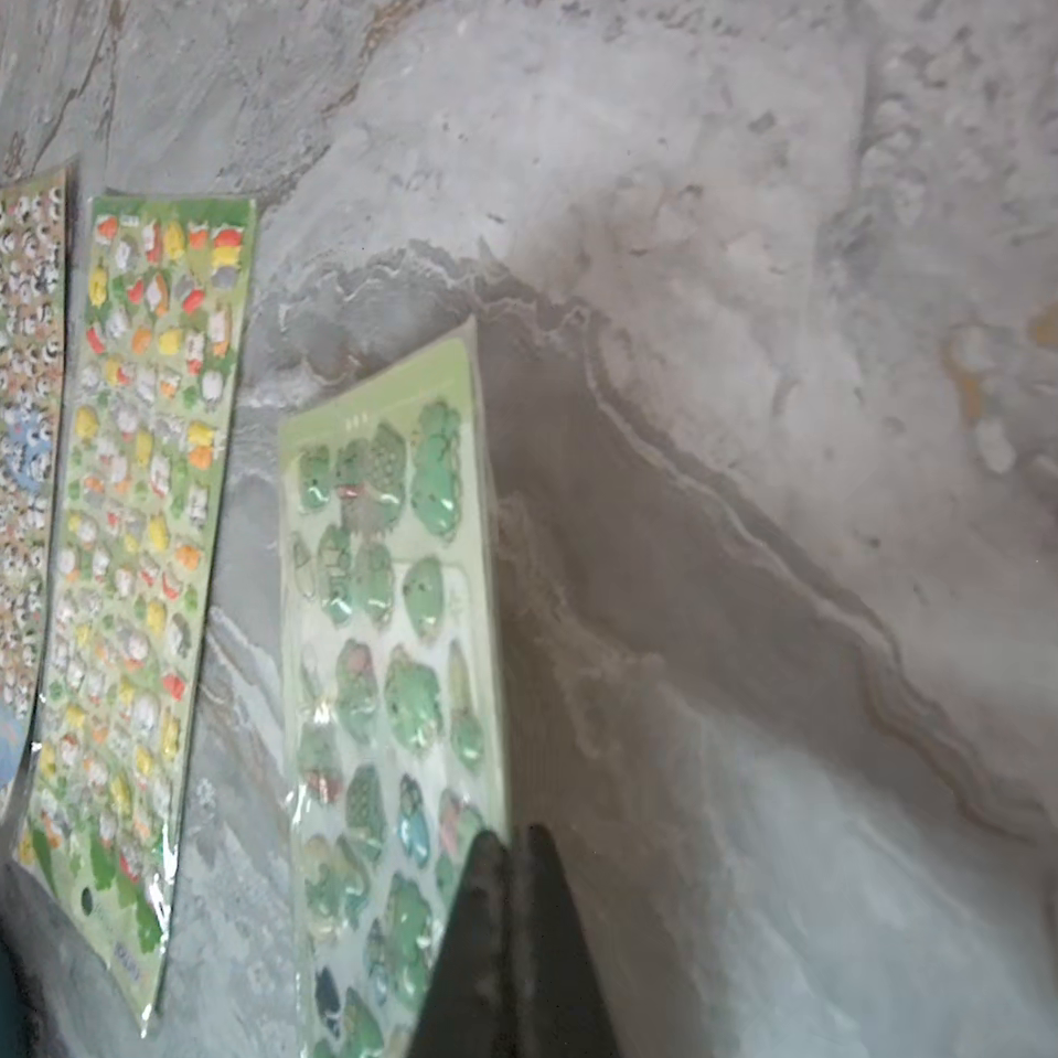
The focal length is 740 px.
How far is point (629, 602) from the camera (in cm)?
12.2
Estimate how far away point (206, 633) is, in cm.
20.8
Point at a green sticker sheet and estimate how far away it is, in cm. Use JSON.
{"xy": [167, 286], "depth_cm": 22.9}
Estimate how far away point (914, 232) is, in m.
0.10
